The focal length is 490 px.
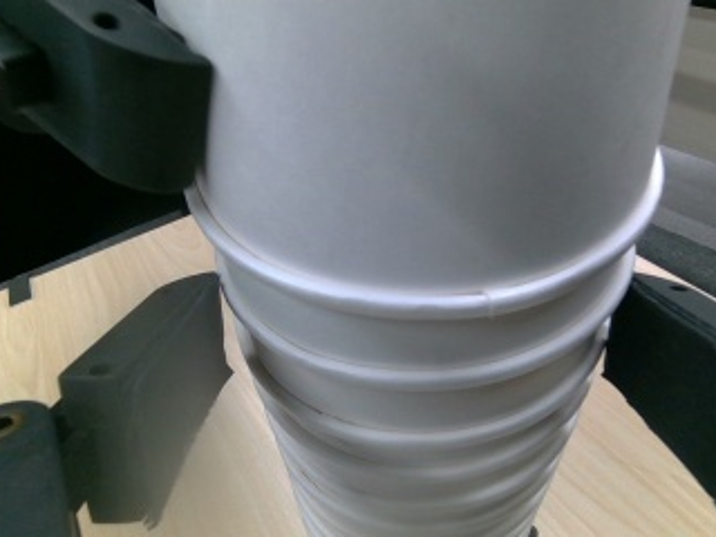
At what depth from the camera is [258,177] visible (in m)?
0.06

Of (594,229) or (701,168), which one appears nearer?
(594,229)

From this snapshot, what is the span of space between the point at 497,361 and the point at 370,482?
0.04 meters

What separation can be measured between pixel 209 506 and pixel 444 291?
332 millimetres

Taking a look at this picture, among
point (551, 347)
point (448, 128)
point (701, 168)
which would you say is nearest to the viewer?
point (448, 128)

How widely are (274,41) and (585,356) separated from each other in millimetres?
67

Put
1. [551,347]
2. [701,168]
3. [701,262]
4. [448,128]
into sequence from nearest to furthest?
1. [448,128]
2. [551,347]
3. [701,262]
4. [701,168]

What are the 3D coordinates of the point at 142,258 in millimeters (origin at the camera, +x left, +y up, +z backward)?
(238, 11, -542)

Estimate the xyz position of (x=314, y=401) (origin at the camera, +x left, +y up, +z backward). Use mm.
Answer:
(7, -22, -79)

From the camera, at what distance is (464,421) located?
0.08 m

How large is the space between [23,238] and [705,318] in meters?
1.31

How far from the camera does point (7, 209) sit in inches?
41.41

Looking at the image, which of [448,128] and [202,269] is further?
[202,269]

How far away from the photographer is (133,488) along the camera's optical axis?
0.07 metres

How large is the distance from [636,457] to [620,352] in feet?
0.96

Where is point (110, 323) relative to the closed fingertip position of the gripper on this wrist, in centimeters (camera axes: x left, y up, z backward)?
(25.0, -4.7, -36.1)

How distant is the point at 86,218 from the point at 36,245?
16.2 centimetres

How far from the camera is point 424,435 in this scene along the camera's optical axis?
0.08 metres

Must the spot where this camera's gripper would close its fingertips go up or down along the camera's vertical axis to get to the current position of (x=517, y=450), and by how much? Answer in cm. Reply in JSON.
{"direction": "down", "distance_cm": 2.6}

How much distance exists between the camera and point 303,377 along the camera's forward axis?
7.6 cm

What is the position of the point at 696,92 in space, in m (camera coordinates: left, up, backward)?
(-0.892, 0.462, -1.245)

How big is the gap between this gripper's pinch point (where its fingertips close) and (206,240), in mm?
478

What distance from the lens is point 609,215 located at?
60mm

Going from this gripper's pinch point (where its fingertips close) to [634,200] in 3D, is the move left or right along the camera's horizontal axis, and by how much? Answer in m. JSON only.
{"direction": "right", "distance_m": 0.025}

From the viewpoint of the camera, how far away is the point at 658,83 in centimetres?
5.4

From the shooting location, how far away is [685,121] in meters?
1.30
